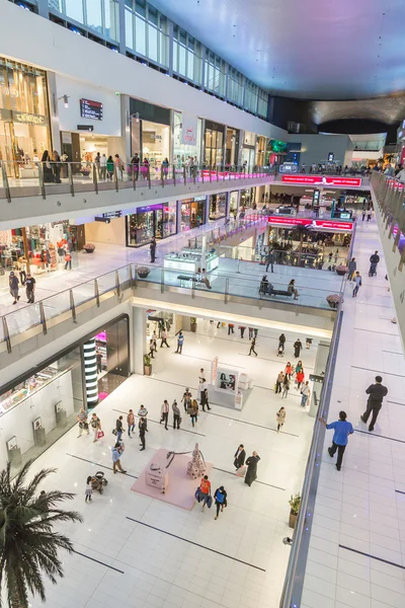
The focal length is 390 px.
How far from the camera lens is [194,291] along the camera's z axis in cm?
1420

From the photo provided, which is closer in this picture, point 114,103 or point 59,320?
point 59,320

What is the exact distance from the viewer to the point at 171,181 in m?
17.2

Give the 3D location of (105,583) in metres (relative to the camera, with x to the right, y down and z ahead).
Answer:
(-2.00, 5.78, 8.16)

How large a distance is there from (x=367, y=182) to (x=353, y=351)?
1052 inches

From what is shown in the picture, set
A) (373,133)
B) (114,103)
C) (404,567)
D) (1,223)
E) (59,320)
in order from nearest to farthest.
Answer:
(404,567)
(1,223)
(59,320)
(114,103)
(373,133)

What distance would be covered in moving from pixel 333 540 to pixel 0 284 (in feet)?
35.9

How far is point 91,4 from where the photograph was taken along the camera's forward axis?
15.0m

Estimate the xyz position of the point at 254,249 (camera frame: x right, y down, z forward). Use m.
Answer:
(2.47, -2.56, 18.62)

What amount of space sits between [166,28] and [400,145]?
27440mm

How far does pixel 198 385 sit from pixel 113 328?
394cm

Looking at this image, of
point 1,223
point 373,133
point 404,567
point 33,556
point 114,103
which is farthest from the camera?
point 373,133

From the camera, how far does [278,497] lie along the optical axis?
34.9 ft

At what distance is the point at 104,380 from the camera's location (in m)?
15.5

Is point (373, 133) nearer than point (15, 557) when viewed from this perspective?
No

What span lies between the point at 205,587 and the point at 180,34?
25156 millimetres

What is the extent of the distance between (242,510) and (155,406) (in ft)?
17.2

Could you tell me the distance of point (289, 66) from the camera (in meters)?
27.0

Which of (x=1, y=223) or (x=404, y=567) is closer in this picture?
(x=404, y=567)

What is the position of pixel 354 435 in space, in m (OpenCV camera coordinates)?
(2.82, 2.43, 7.29)

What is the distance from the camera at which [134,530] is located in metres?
9.38

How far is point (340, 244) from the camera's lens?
3653 cm

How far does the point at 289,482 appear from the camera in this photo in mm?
11094
